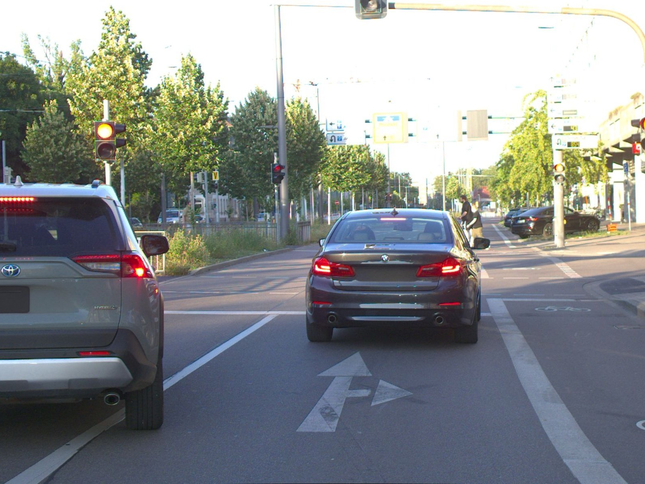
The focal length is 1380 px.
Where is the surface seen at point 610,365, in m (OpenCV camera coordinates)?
(2.70, 1.14, 12.88)

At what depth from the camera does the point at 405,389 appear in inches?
441

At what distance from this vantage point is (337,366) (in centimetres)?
1269

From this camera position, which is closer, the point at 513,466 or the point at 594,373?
the point at 513,466

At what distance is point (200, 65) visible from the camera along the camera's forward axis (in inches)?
1782

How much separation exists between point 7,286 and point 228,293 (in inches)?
577

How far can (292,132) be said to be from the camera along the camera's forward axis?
61.2 m

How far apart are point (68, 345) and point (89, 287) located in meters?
0.36

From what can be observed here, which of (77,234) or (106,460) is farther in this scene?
(77,234)

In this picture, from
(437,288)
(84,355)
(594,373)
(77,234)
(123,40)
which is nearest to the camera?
(84,355)

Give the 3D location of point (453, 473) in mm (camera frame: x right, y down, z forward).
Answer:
(735, 1294, 7766)

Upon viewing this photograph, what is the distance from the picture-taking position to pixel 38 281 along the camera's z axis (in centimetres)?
811

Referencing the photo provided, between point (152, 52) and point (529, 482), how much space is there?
98.7 ft

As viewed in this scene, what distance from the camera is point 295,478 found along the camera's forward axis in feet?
25.0

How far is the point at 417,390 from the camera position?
1115 cm

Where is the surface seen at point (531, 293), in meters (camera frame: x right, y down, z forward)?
(3.48, 0.85, 22.92)

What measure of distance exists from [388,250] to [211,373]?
2.68m

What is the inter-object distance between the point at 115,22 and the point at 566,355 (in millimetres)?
24976

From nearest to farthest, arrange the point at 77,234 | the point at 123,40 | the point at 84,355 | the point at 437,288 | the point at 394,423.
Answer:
the point at 84,355, the point at 77,234, the point at 394,423, the point at 437,288, the point at 123,40

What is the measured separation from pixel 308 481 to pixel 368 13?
19.5 meters

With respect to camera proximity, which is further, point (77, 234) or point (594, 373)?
point (594, 373)

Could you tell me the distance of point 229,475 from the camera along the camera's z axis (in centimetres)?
770

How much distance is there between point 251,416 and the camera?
9.88 meters
